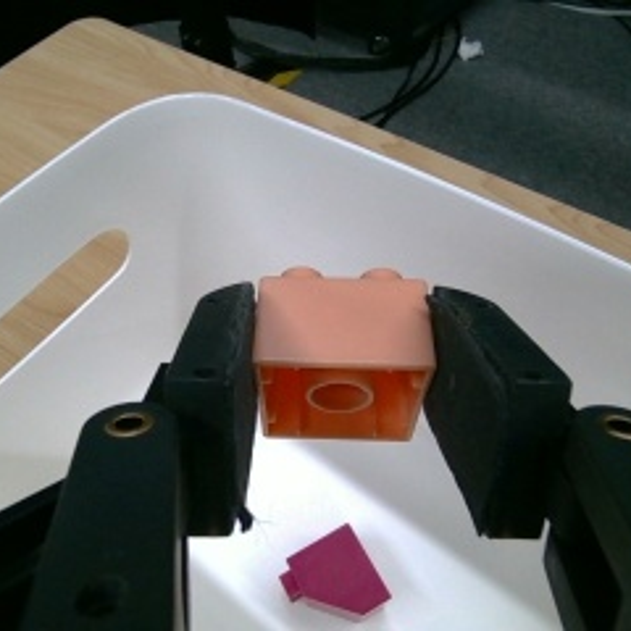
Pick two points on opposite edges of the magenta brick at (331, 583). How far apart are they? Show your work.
Actual size ≈ 3.1 cm
Edges: (305, 599), (368, 561)
Apparent size = sqrt((368 - 305)^2 + (599 - 561)^2) = 74 px
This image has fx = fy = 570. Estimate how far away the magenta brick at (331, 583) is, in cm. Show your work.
Distance from the camera = focal length * actual size / apparent size = 570 * 3.1 / 74 = 23.9 cm
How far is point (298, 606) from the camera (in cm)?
24.3
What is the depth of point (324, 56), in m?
1.545
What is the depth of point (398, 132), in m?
1.408
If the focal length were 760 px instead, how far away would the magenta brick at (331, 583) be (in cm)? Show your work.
Distance from the camera = focal length * actual size / apparent size = 760 * 3.1 / 74 = 31.8 cm
